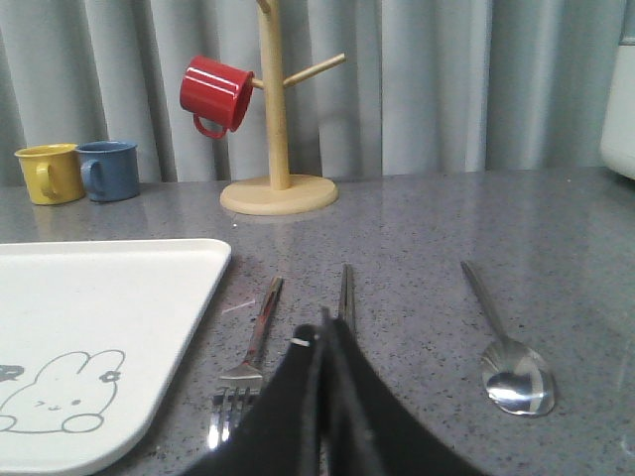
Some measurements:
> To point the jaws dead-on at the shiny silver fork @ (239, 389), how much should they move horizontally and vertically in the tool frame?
1.8 inches left and 4.3 inches down.
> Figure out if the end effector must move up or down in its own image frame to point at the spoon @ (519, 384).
down
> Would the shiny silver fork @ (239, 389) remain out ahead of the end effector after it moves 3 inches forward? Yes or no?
Yes.
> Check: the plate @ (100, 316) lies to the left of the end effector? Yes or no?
Yes.
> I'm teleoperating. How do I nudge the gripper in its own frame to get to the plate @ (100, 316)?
6.2 inches left, 4.5 inches down and 8.2 inches forward.
